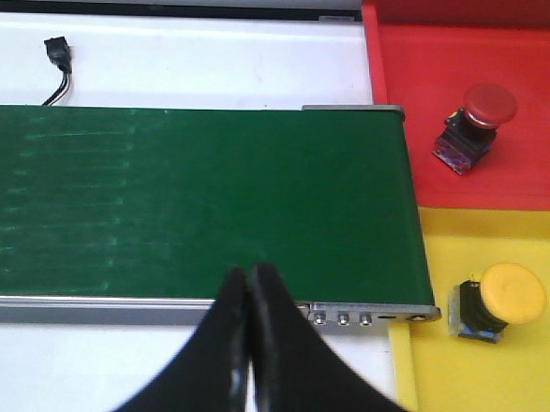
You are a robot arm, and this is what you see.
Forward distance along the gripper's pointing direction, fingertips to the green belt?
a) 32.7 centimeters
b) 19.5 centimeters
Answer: b
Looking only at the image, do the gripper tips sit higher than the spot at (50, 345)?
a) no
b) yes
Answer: b
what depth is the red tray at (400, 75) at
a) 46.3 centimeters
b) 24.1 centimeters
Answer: a
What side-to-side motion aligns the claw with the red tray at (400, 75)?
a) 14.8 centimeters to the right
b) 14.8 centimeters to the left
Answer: a
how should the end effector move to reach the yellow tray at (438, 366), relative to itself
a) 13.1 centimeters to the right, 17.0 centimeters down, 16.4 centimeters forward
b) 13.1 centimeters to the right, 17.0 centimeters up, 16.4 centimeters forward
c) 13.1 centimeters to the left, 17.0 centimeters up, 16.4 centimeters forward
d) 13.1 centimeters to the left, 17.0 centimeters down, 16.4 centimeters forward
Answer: a
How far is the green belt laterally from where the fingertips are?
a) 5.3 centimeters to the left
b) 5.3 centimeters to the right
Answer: a
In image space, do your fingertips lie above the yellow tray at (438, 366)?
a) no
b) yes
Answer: b
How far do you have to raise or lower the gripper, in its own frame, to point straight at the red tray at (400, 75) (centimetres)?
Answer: 0.3 centimeters up.
